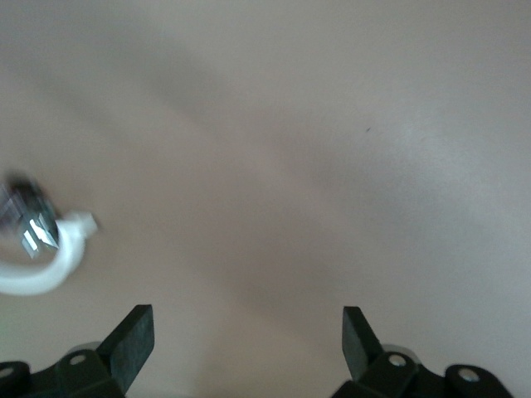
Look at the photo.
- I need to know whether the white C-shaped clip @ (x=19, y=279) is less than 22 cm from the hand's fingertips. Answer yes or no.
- no
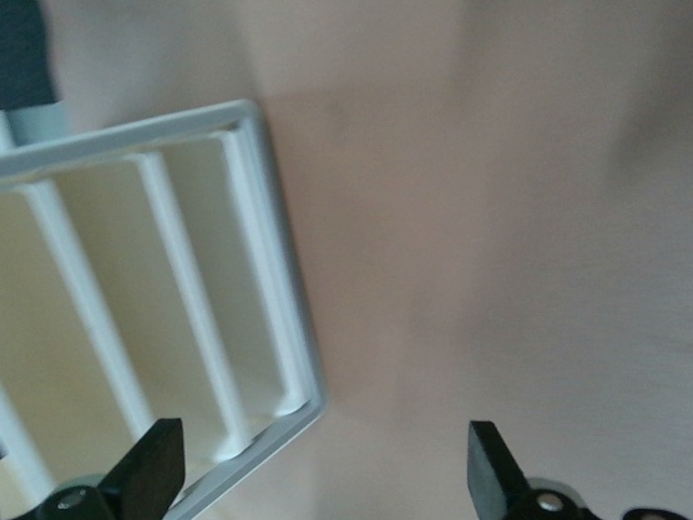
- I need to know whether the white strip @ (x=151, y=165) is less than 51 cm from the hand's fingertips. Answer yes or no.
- yes
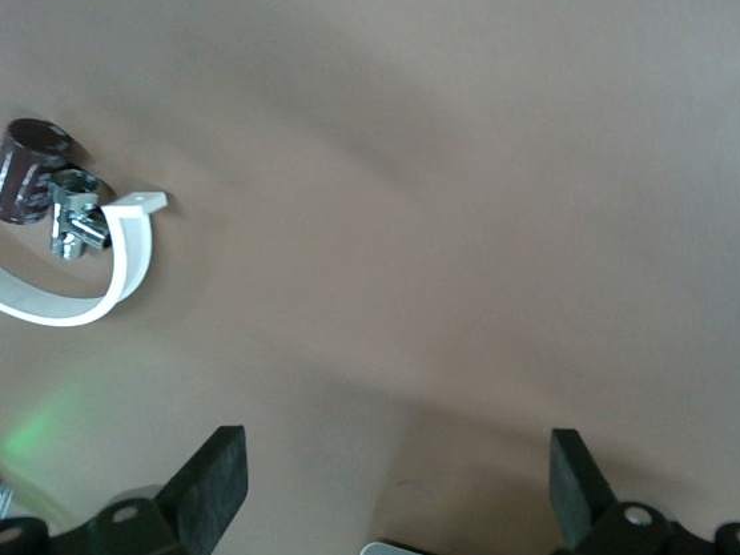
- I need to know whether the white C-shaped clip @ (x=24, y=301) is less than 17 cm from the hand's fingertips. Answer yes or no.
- no
